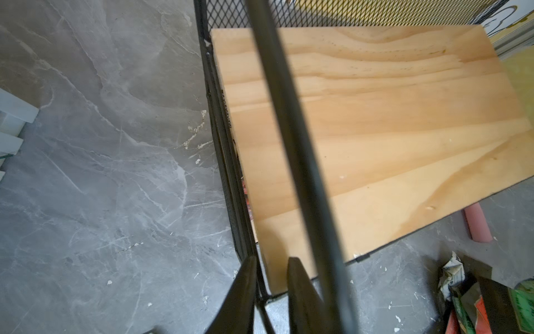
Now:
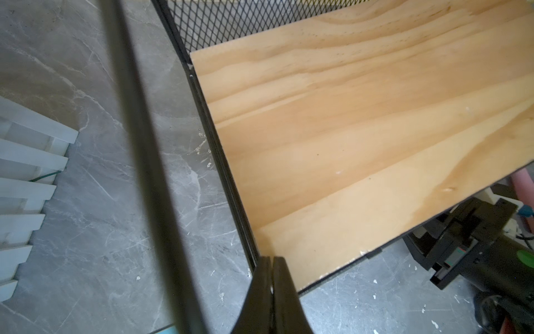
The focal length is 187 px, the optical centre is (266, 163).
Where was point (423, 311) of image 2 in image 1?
[389, 307]
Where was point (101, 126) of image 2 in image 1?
[70, 106]
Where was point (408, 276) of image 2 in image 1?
[379, 277]
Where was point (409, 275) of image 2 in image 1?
[380, 276]
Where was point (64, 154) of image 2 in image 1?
[18, 134]
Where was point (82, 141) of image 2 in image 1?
[43, 121]
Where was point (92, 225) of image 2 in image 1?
[53, 222]
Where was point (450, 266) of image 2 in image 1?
moved
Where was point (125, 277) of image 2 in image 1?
[93, 281]
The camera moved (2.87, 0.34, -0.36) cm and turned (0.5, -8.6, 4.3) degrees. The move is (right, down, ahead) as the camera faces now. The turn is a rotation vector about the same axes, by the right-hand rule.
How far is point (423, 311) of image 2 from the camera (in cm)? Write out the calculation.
In image 1: (389, 307)
Lens distortion: small, but non-square pixels can throw off triangulation
Depth by eye: about 25.0 cm
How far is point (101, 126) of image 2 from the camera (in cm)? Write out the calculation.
In image 1: (70, 106)
Lens distortion: small
Corrected for the turn = (70, 106) rotated by (-0.5, 8.6, -4.3) degrees = (119, 127)
Disparity in x = 119 - 101 = 18 px
Pixels from centre = 119 - 266 = -147 px
Depth = (focal length * move right - pixels from centre * move ahead) / disparity = (187 * 2.87 - (-147) * (-0.36)) / 18 = (536.69 - 52.92) / 18 = 483.77 / 18 = 26.9 cm
